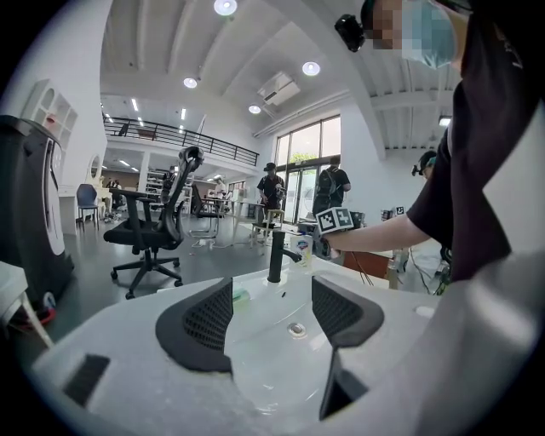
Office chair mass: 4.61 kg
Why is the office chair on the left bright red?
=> It isn't red, the office chair on the left is black.
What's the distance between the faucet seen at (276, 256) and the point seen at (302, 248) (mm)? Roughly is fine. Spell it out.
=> one hundred twenty-five millimetres
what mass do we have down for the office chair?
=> The office chair's mass is listed as 4.61 kg.
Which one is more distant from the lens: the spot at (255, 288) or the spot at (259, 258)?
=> the spot at (259, 258)
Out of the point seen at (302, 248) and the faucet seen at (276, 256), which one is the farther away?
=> the point seen at (302, 248)
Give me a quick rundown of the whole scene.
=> Wide-angle view over a white sink basin, with two black gripper fingers in the foreground. A person in a face mask and dark shirt stands on the right, with a marker-covered device near their hand. Behind is a big, bright room with a black office chair, more people near tall windows, and a railed upper level.
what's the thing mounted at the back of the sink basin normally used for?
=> Dispensing water for washing
